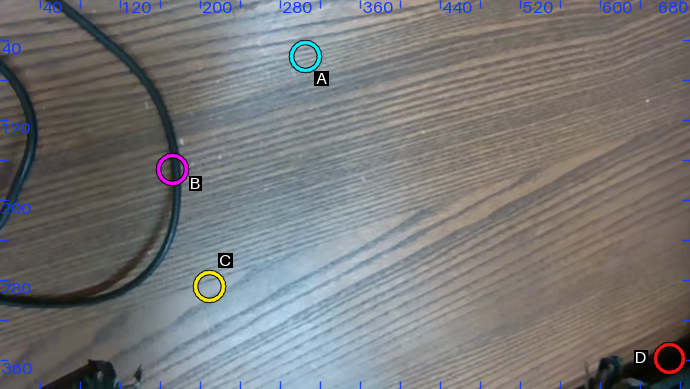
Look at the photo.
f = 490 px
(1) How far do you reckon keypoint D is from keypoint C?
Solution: 38 cm
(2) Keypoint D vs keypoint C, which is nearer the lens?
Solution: keypoint C
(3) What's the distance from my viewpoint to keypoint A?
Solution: 25 cm
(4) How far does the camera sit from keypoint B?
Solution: 24 cm
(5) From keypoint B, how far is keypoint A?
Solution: 9 cm
